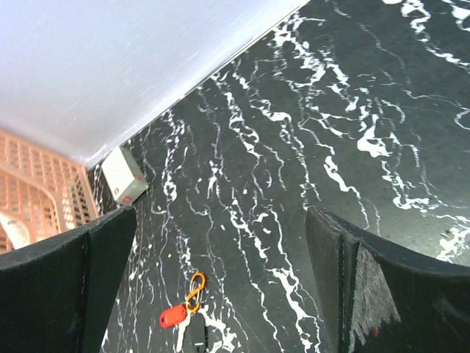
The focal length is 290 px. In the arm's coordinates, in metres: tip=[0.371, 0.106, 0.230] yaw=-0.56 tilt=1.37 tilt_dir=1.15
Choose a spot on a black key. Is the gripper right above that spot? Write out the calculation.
Black key: at (195, 335)
Spot straight below the gripper: (335, 264)
Offset right in the image ≈ -0.190 m
Offset up in the image ≈ -0.070 m
Image right, in the arm's axes = (cos(yaw), sin(yaw)) = (cos(-0.56), sin(-0.56)) = (0.847, -0.531)
Image up, in the arm's axes = (-sin(yaw), cos(yaw)) = (0.531, 0.847)
Move = offset right × image right + offset up × image up = -0.190 × (0.847, -0.531) + (-0.070) × (0.531, 0.847) = (-0.198, 0.042) m
New position = tip + move = (0.371, 0.106) + (-0.198, 0.042) = (0.173, 0.148) m
Distance to move = √((-0.198)² + 0.042²) = 0.202 m
Lined up (within 0.02 m)? 0.202 ≥ 0.02, so no
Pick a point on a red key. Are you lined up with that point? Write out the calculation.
Red key: at (173, 316)
Spot straight below the gripper: (335, 264)
Offset right in the image ≈ -0.228 m
Offset up in the image ≈ -0.049 m
Image right, in the arm's axes = (cos(yaw), sin(yaw)) = (cos(-0.56), sin(-0.56)) = (0.847, -0.531)
Image up, in the arm's axes = (-sin(yaw), cos(yaw)) = (0.531, 0.847)
Move = offset right × image right + offset up × image up = -0.228 × (0.847, -0.531) + (-0.049) × (0.531, 0.847) = (-0.219, 0.080) m
New position = tip + move = (0.371, 0.106) + (-0.219, 0.080) = (0.152, 0.186) m
Distance to move = √((-0.219)² + 0.080²) = 0.233 m
Lined up (within 0.02 m)? 0.233 ≥ 0.02, so no
